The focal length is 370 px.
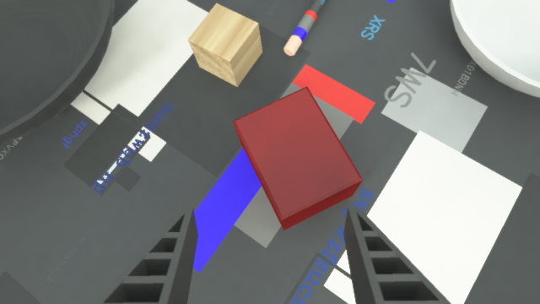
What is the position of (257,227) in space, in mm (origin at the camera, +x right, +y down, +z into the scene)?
(-7, 44, 214)

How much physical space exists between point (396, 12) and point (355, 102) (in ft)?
0.251

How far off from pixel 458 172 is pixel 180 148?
16.9cm

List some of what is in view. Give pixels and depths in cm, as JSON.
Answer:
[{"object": "block", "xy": [297, 157], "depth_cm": 18.5}, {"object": "cube", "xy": [226, 44], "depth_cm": 22.0}]

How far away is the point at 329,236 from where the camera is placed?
0.210 m

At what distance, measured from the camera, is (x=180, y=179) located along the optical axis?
0.227 meters

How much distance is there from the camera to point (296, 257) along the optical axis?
0.679 feet

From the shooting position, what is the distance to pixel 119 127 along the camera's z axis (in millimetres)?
242

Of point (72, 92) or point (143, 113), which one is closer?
point (72, 92)

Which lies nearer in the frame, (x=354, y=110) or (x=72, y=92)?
(x=72, y=92)

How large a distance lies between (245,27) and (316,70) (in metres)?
0.056

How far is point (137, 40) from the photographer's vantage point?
0.865 feet

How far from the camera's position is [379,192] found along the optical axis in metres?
0.216

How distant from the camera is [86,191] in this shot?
228 mm

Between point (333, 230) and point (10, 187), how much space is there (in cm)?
20.2

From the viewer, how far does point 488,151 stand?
0.722 ft

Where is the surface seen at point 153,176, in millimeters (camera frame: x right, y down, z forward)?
(-72, 15, 229)
